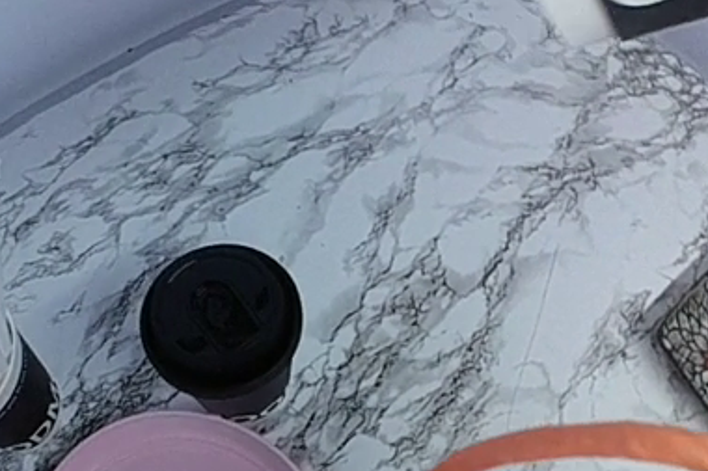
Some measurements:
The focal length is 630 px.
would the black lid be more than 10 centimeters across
no

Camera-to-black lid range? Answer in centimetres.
31.8

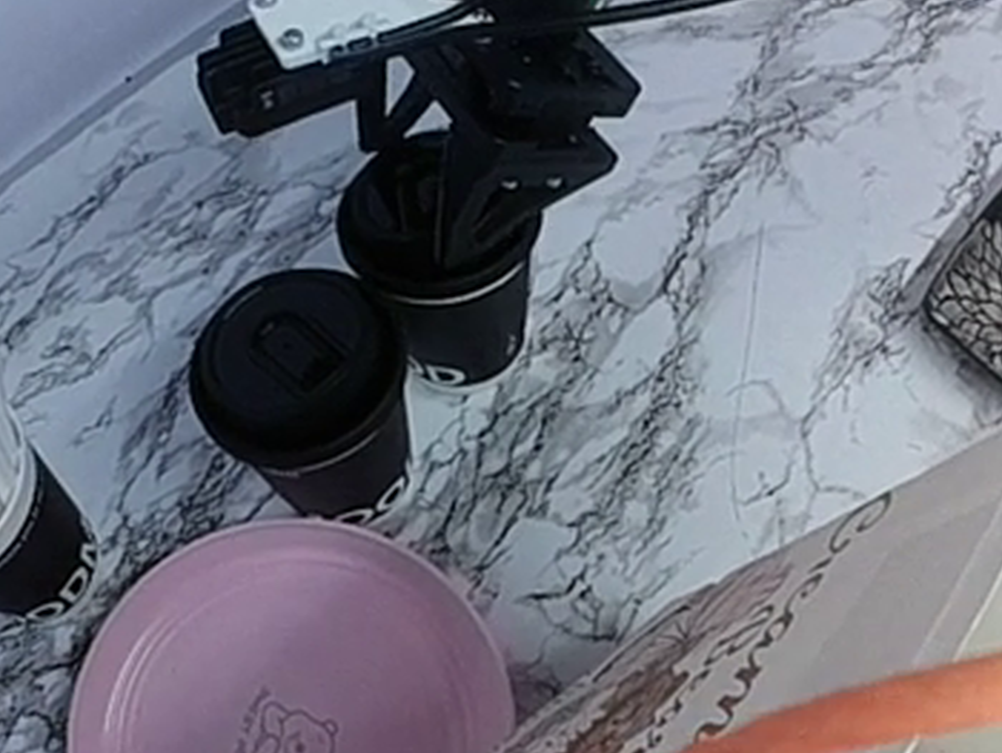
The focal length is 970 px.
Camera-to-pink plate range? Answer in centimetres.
40.7

